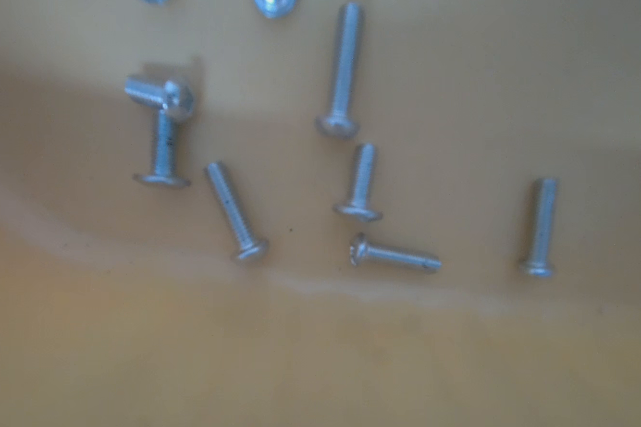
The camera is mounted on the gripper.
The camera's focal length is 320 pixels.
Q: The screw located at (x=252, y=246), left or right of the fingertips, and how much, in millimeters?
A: left by 19 mm
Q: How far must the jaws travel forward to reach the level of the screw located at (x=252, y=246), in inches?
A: 0.6 in
